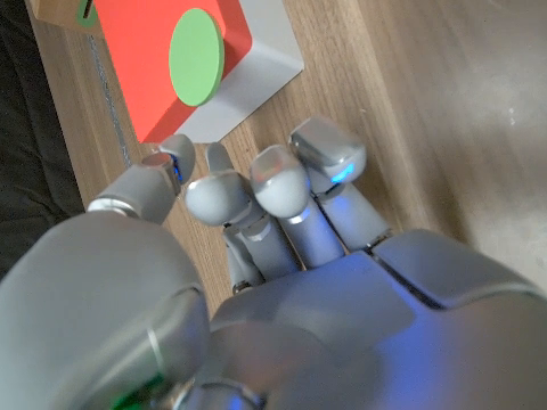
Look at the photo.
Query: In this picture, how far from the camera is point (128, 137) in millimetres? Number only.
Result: 367
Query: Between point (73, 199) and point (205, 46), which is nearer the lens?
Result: point (205, 46)
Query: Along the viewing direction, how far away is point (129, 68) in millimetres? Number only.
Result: 190
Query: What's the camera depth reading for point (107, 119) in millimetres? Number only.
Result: 400
